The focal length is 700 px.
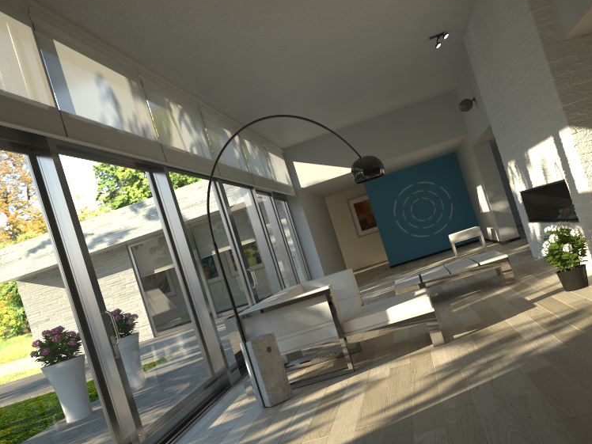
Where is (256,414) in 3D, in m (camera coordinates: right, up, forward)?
(-0.27, -1.30, 4.72)

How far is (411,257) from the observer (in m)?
16.9

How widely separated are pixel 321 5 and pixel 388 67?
11.3ft

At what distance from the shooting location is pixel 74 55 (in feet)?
16.5

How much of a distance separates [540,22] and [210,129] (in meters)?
4.08

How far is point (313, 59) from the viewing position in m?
8.16

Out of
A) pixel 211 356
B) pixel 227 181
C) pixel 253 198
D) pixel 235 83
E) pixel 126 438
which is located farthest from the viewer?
pixel 253 198

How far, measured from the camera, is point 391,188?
55.7 ft

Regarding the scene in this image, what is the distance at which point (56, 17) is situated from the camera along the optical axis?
4863 mm

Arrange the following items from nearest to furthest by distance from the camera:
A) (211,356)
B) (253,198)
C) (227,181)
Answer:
(211,356), (227,181), (253,198)

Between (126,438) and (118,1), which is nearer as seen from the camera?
(126,438)

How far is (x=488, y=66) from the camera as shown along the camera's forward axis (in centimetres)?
828

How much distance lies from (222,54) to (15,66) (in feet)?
10.1

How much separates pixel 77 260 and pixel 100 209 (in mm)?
686

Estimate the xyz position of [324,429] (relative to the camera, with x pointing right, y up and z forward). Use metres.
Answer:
(0.16, -1.12, 3.76)

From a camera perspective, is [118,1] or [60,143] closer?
[60,143]

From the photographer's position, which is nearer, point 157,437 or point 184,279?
point 157,437

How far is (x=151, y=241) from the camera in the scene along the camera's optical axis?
19.0 ft

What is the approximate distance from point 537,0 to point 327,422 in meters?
3.89

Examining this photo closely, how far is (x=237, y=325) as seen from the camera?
17.3ft

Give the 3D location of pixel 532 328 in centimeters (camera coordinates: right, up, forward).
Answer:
(159, -72, 471)

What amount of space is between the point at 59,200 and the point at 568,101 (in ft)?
13.1

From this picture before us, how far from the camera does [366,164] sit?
5.73 metres
